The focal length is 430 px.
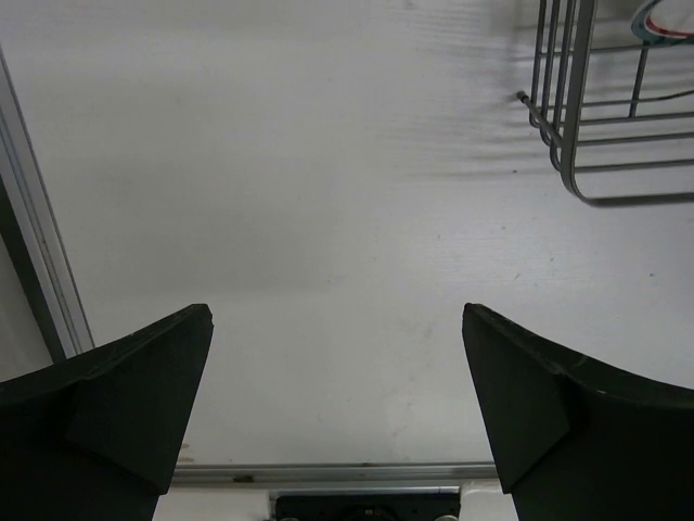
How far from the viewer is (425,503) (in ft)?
1.510

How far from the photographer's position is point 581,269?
336 mm

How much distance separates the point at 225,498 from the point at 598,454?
0.466 m

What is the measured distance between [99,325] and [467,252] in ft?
1.014

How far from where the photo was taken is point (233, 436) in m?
0.412

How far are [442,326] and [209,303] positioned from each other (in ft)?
0.636

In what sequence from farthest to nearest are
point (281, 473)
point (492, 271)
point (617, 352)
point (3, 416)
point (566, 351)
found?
point (281, 473), point (617, 352), point (492, 271), point (566, 351), point (3, 416)

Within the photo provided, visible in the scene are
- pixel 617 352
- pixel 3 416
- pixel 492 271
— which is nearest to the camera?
pixel 3 416

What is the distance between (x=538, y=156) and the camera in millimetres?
295

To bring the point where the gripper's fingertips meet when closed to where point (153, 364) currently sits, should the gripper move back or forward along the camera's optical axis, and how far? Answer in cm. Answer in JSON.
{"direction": "back", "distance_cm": 4.0}

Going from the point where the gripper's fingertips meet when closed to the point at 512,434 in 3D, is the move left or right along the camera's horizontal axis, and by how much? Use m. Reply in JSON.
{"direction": "right", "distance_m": 0.046}

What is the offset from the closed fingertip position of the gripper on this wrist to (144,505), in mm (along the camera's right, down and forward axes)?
(-45, 43, -45)

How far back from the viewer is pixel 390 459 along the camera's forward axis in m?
0.429

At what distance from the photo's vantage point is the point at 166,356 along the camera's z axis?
11.7cm

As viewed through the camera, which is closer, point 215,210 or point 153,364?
point 153,364

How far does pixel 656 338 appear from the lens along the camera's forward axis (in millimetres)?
364

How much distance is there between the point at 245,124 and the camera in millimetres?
282

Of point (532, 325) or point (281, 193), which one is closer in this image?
point (281, 193)

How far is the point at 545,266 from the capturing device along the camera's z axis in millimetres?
334

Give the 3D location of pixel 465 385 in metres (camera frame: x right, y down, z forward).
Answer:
(0.106, 0.109, 0.387)

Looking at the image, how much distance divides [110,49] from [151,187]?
8.8 cm

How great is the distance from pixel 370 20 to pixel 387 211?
0.405 ft

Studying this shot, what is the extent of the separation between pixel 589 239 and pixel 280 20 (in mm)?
269

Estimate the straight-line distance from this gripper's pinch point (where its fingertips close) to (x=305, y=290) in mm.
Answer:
193

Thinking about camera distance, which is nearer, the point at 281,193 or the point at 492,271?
the point at 281,193

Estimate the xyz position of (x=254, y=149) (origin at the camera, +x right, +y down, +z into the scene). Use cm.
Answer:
(-6.5, -8.0, 28.9)

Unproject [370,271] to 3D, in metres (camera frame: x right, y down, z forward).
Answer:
(0.016, 0.004, 0.334)
